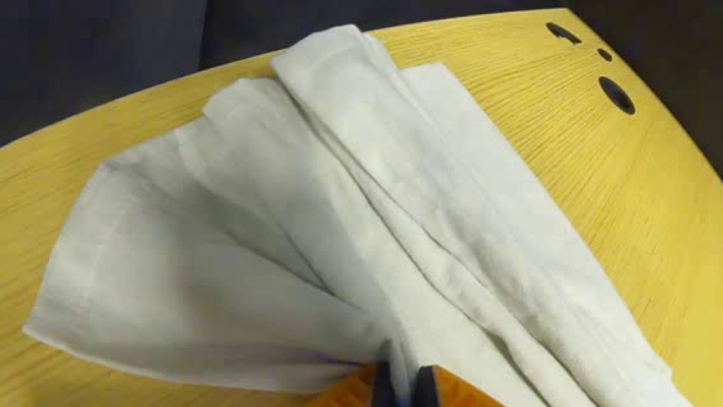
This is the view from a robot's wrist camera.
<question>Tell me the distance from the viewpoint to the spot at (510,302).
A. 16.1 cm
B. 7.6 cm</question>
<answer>A</answer>
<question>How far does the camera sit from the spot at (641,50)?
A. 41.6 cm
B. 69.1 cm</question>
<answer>A</answer>
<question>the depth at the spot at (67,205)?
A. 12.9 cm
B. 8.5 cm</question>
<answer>A</answer>
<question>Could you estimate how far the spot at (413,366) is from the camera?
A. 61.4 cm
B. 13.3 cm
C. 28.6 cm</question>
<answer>B</answer>
